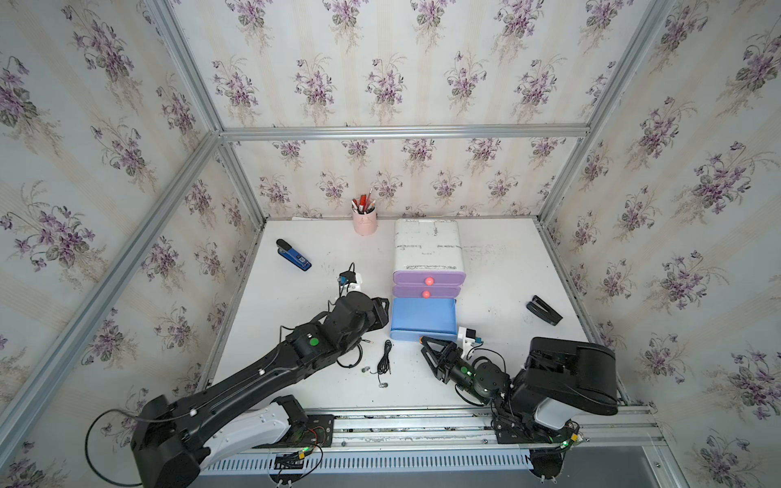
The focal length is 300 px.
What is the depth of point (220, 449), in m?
0.49
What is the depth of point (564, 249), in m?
1.16
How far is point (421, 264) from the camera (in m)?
0.80
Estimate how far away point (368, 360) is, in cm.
86.4
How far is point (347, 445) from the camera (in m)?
0.74
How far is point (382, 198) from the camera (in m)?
1.20
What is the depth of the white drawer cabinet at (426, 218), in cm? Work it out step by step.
Actual span ~ 18.9 cm
Edge pixels: (394, 218), (457, 218)
Apparent span = 457 - 394 = 63 px
Depth = focal length * actual span / apparent span = 300 * 18.9 / 63 = 90.0 cm
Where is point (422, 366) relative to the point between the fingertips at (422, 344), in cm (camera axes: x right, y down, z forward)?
0.4, 8.2, 5.6
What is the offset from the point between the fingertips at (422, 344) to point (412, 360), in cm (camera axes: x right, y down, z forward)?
-2.3, 7.1, 7.2
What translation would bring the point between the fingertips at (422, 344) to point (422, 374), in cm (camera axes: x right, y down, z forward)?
0.2, 10.1, 4.5
